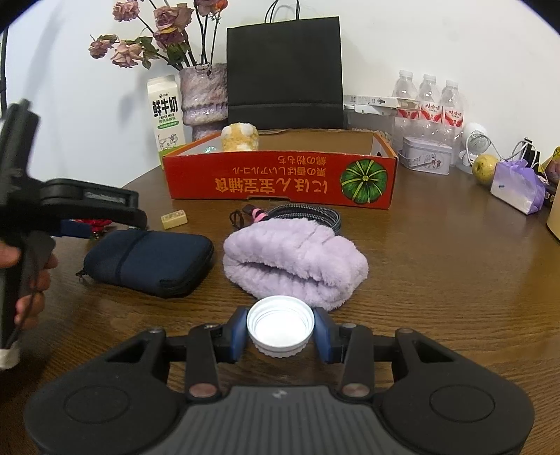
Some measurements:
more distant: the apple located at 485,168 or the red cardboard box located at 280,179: The apple.
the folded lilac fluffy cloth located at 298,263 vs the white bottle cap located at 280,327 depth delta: 3.3 cm.
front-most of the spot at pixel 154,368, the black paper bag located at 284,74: The spot at pixel 154,368.
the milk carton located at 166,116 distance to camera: 49.3 cm.
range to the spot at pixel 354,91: 52.3 cm.
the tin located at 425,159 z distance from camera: 45.0 cm.
